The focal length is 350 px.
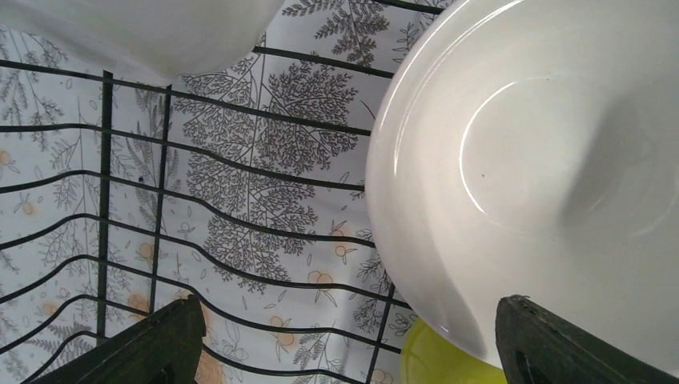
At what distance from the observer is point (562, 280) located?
0.12 meters

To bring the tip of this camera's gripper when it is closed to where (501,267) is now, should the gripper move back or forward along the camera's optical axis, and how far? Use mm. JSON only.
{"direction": "forward", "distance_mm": 35}

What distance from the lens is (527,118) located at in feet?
0.43

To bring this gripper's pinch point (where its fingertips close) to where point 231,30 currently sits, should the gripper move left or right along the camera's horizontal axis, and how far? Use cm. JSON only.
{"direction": "left", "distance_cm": 3.6}

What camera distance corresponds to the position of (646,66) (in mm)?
109

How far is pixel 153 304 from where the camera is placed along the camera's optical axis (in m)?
0.23

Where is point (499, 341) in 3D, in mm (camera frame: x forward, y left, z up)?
(93, -43, -40)

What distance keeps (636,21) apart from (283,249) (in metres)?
0.18

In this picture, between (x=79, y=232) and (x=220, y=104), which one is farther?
(x=79, y=232)

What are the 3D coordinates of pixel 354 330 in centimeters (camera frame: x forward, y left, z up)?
(20.4, -0.8, -8.2)

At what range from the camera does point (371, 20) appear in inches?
6.64

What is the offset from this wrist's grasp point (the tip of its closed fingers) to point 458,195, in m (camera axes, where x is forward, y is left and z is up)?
(0.042, -0.045, 0.033)

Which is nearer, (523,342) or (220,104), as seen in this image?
(523,342)

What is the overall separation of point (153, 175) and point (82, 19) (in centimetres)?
14.0

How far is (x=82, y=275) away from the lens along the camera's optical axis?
24.3cm

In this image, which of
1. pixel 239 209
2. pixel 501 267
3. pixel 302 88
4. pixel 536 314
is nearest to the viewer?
pixel 536 314

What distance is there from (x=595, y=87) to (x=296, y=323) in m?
0.19

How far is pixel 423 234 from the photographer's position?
0.12 metres

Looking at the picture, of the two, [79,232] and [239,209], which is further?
[79,232]

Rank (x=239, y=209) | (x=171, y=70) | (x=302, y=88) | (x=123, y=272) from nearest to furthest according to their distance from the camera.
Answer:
1. (x=171, y=70)
2. (x=302, y=88)
3. (x=239, y=209)
4. (x=123, y=272)

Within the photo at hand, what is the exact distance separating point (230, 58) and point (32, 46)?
0.19 m

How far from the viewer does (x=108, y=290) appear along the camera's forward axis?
241mm

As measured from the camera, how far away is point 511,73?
12.2 cm

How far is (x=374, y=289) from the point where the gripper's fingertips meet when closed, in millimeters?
105

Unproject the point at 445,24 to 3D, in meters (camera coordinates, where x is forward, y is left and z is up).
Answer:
(0.083, -0.025, 0.040)

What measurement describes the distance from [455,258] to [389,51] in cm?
10.5

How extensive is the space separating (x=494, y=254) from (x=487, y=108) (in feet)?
0.18
